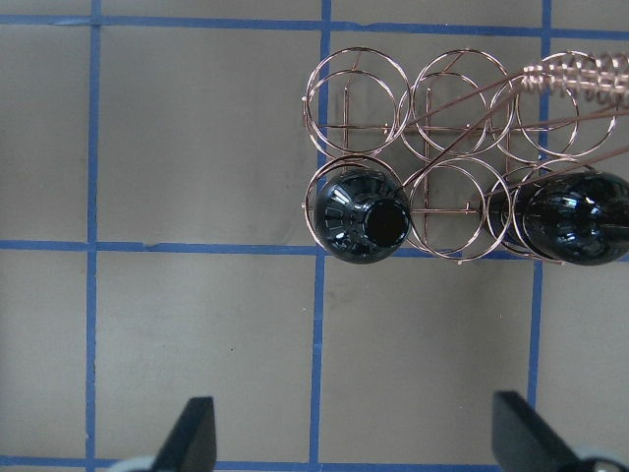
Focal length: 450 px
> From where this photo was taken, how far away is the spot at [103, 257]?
19.1 inches.
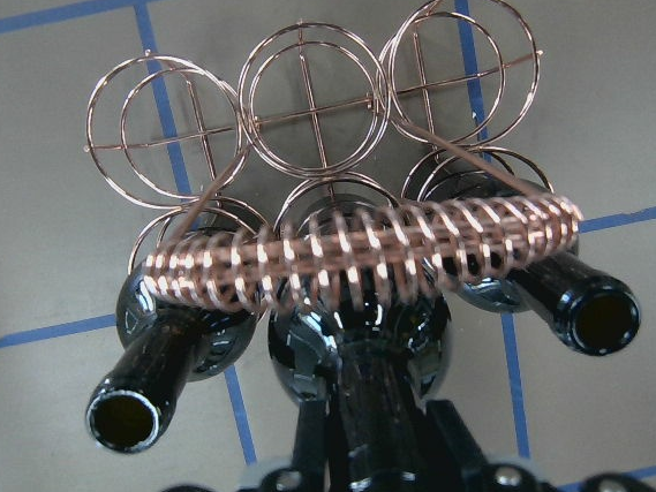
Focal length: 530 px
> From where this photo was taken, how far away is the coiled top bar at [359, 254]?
4.2 inches.
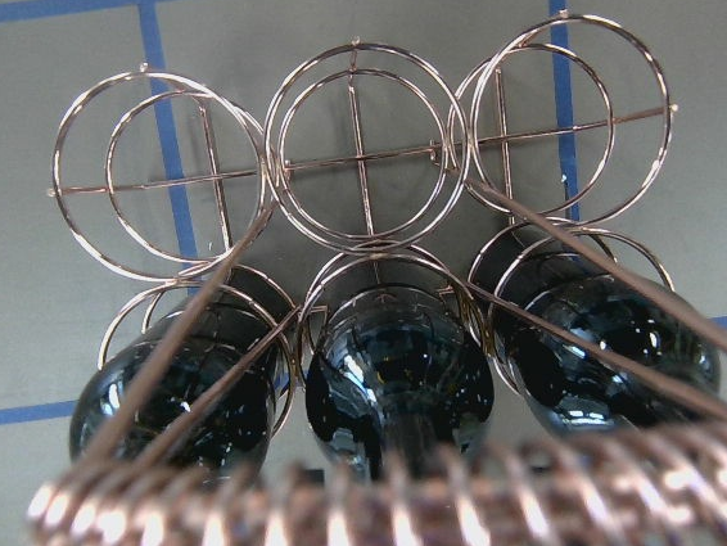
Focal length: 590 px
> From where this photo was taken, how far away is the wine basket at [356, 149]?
14.1 inches.
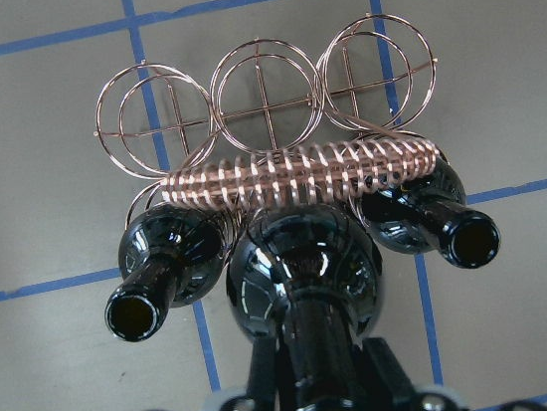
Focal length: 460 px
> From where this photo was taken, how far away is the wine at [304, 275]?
7.2 inches.
